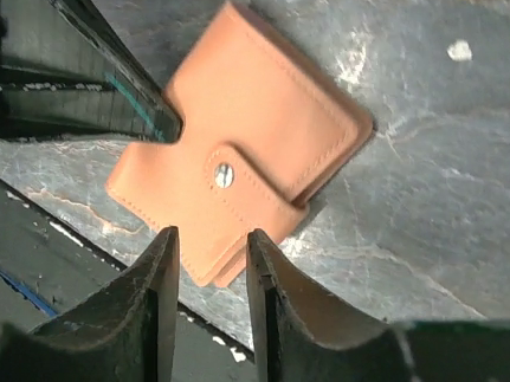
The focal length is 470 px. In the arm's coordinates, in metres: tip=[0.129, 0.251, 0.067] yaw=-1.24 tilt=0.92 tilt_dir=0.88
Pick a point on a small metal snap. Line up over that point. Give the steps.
Small metal snap: pixel (224, 172)
Going straight down, the gripper lands at: (270, 217)
Offset right in the picture ≈ -0.021 m
Offset up in the picture ≈ 0.017 m
Picture right, in the arm's axes = (cos(yaw), sin(yaw)) = (cos(-1.24), sin(-1.24)) = (0.325, -0.946)
Picture up, in the arm's axes = (-sin(yaw), cos(yaw)) = (0.946, 0.325)
Move = offset right × picture right + offset up × picture up = -0.021 × (0.325, -0.946) + 0.017 × (0.946, 0.325) = (0.009, 0.025) m
Goal = tip + move = (0.129, 0.251) + (0.009, 0.025) = (0.138, 0.276) m
Distance to move = √(0.009² + 0.025²) = 0.027 m
Lined up already (within 0.02 m)? 0.027 ≥ 0.02, so no
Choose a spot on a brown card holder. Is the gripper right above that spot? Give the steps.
Brown card holder: pixel (271, 129)
Going straight down, the gripper lands at: (270, 217)
Offset right in the picture ≈ 0.000 m
Offset up in the picture ≈ 0.034 m
Picture right, in the arm's axes = (cos(yaw), sin(yaw)) = (cos(-1.24), sin(-1.24)) = (0.325, -0.946)
Picture up, in the arm's axes = (-sin(yaw), cos(yaw)) = (0.946, 0.325)
Move = offset right × picture right + offset up × picture up = 0.000 × (0.325, -0.946) + 0.034 × (0.946, 0.325) = (0.032, 0.011) m
Goal = tip + move = (0.129, 0.251) + (0.032, 0.011) = (0.161, 0.262) m
Distance to move = √(0.032² + 0.011²) = 0.034 m
Lined up (within 0.02 m)? 0.034 ≥ 0.02, so no
